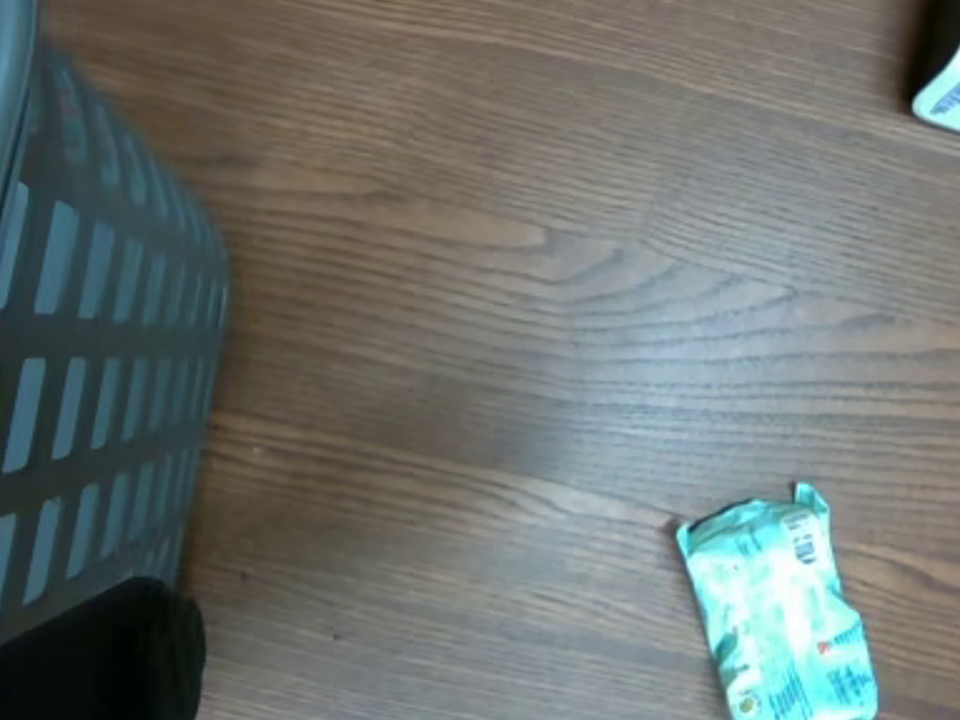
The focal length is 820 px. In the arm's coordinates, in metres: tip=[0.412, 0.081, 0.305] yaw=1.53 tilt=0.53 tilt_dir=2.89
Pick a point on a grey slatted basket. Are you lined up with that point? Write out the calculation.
Grey slatted basket: pixel (31, 523)
Going straight down, the gripper lands at: (502, 445)
Error right in the image ≈ -0.119 m
Error up in the image ≈ -0.006 m
Image right, in the arm's axes = (cos(yaw), sin(yaw)) = (cos(1.53), sin(1.53)) = (0.041, 0.999)
Image up, in the arm's axes = (-sin(yaw), cos(yaw)) = (-0.999, 0.041)
Move = error right × image right + error up × image up = -0.119 × (0.041, 0.999) + (-0.006) × (-0.999, 0.041) = (0.001, -0.119) m
New position = tip + move = (0.412, 0.081) + (0.001, -0.119) = (0.413, -0.038) m
Distance to move = √(0.001² + (-0.119)²) = 0.119 m
Lined up (within 0.02 m)? 0.119 ≥ 0.02, so no
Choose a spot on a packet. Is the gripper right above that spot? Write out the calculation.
Packet: pixel (783, 625)
Going straight down, the gripper lands at: (502, 445)
Error right in the image ≈ 0.133 m
Error up in the image ≈ -0.084 m
Image right, in the arm's axes = (cos(yaw), sin(yaw)) = (cos(1.53), sin(1.53)) = (0.041, 0.999)
Image up, in the arm's axes = (-sin(yaw), cos(yaw)) = (-0.999, 0.041)
Move = error right × image right + error up × image up = 0.133 × (0.041, 0.999) + (-0.084) × (-0.999, 0.041) = (0.089, 0.129) m
New position = tip + move = (0.412, 0.081) + (0.089, 0.129) = (0.501, 0.210) m
Distance to move = √(0.089² + 0.129²) = 0.157 m
Lined up (within 0.02 m)? 0.157 ≥ 0.02, so no
